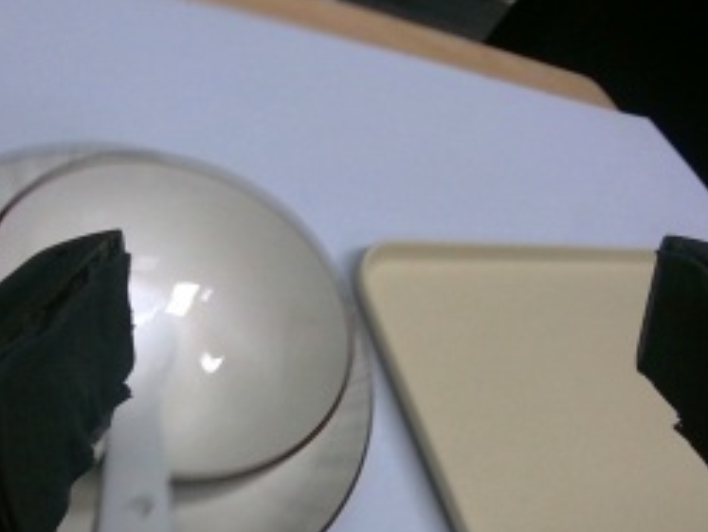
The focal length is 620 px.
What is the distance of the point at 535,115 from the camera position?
1.964 ft

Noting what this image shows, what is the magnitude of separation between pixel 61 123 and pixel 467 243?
23.5cm

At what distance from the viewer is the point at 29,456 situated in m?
0.066

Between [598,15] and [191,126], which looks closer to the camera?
[191,126]

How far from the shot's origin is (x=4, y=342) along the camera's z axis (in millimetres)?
62

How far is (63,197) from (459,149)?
0.343 metres

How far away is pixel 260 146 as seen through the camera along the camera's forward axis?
1.152ft

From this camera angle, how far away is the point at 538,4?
5.088ft

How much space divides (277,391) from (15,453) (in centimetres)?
15.5

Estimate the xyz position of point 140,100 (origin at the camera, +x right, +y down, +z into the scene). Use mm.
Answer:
(-114, -88, 321)

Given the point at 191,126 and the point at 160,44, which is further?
the point at 160,44

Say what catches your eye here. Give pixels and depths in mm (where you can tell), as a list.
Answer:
- spoon handle (132, 487)
- bowl (223, 317): 237 mm

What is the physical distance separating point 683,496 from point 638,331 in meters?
0.120

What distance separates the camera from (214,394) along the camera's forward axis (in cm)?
22.8

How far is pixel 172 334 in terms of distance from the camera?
0.236m

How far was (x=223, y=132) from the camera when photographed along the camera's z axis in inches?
13.46

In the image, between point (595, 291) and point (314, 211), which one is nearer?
point (314, 211)

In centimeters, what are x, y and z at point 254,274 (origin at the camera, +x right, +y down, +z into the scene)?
(-3.7, 0.3, 22.8)
